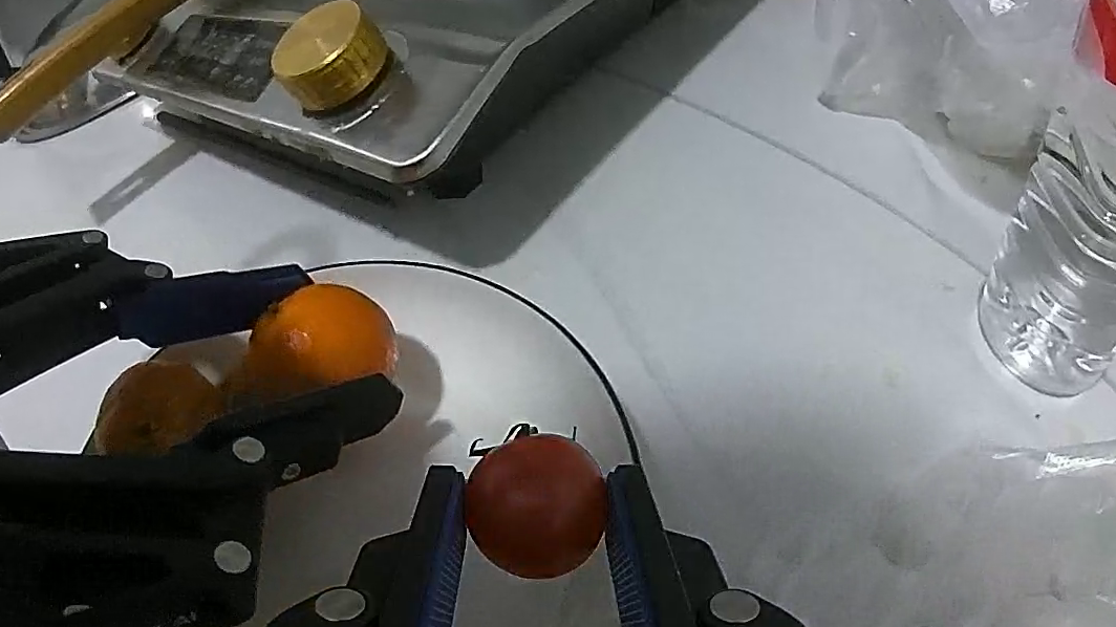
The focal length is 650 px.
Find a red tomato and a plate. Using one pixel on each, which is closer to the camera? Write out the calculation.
Red tomato: pixel (533, 491), depth: about 11.3 cm
Plate: pixel (487, 363), depth: about 19.0 cm
Comparison: 11.3 < 19.0
Closer to the camera: red tomato
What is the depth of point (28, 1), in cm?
72.2
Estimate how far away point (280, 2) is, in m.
0.273
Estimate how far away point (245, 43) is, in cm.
26.1
